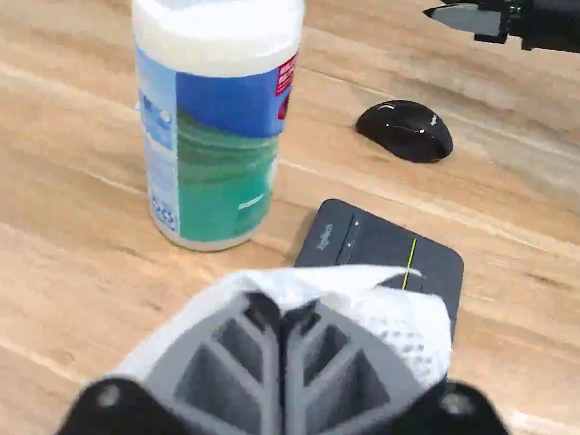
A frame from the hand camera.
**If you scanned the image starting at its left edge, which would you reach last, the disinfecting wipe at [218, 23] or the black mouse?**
the black mouse

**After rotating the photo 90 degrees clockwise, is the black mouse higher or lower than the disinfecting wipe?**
lower

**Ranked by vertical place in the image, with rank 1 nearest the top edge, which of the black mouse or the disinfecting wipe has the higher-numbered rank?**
the black mouse

